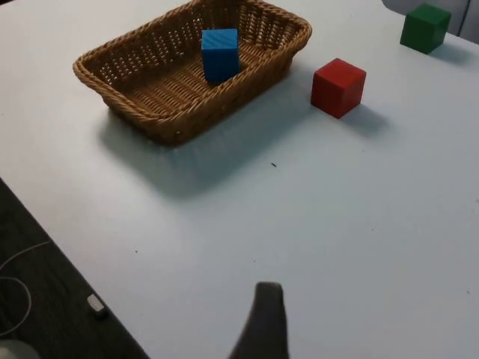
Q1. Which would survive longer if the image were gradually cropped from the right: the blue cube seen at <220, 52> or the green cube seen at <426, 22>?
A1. The blue cube.

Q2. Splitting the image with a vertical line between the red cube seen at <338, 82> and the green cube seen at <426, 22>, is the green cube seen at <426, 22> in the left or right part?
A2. Right.

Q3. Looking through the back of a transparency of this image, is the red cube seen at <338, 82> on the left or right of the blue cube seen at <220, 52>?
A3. Left.

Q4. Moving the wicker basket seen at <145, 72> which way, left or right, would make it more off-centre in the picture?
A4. Left.

